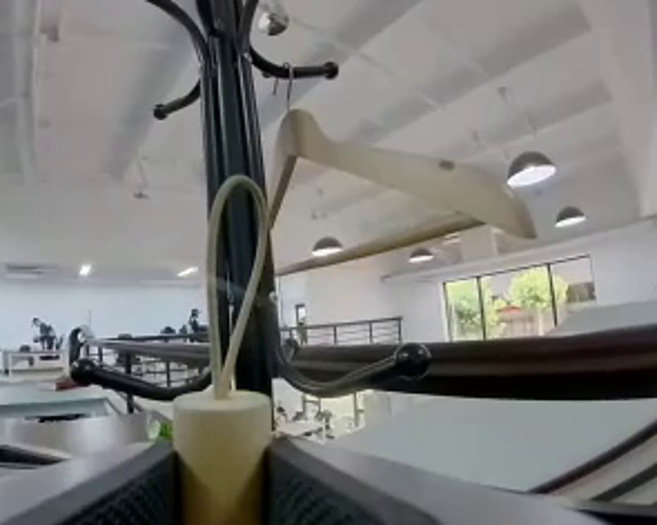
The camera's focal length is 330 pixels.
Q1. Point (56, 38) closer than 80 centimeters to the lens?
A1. nope

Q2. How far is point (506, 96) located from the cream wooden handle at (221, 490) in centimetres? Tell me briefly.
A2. I get 489.2 centimeters.

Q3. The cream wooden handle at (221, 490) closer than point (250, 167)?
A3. yep

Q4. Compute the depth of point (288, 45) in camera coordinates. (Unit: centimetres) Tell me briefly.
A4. It's about 302.5 centimeters away.

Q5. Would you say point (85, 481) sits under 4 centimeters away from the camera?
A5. nope

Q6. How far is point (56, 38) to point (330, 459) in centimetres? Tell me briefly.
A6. roughly 335.7 centimeters

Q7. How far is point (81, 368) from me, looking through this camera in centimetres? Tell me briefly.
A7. 19.0 centimeters or so.

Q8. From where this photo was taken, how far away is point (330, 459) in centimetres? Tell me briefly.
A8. Close to 9.2 centimeters.

